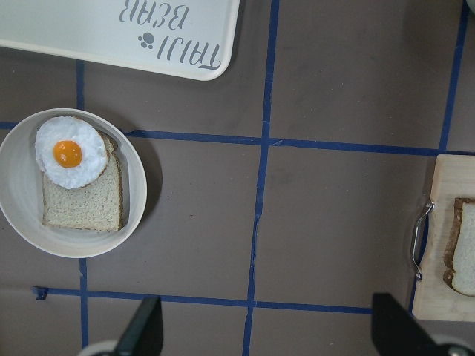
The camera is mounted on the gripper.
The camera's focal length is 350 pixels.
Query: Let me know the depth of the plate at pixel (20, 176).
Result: about 0.462 metres
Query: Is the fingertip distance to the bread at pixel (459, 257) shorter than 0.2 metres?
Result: no
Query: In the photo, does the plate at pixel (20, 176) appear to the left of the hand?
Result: yes
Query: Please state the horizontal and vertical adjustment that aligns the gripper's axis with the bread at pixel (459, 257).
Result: right by 0.280 metres, down by 0.081 metres
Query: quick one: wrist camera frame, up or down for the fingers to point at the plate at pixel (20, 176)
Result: up
